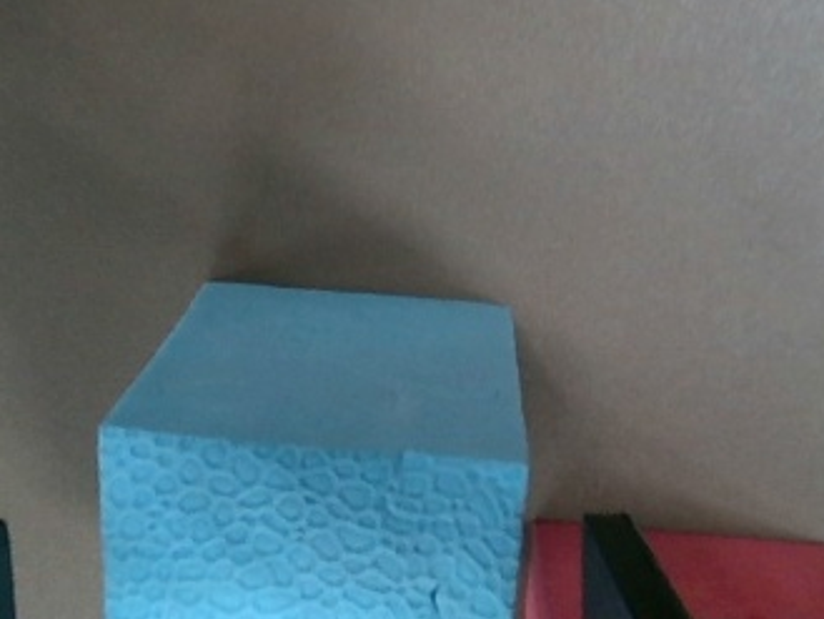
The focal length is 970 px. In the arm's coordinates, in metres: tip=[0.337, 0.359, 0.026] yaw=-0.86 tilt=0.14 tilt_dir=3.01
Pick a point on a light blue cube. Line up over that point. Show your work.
Light blue cube: at (319, 540)
Going straight down, the gripper lands at: (298, 534)
Offset right in the picture: about 0.009 m
Offset up in the picture: about 0.023 m
Picture right, in the arm's axes = (cos(yaw), sin(yaw)) = (cos(-0.86), sin(-0.86)) = (0.652, -0.758)
Picture up, in the arm's axes = (-sin(yaw), cos(yaw)) = (0.758, 0.652)
Move = offset right * picture right + offset up * picture up = 0.009 * (0.652, -0.758) + 0.023 * (0.758, 0.652) = (0.023, 0.008) m
Goal = tip + move = (0.337, 0.359) + (0.023, 0.008) = (0.360, 0.367) m
Distance to move = sqrt(0.023^2 + 0.008^2) = 0.024 m
Lined up to begin with (within 0.02 m)? 0.024 >= 0.02, so no
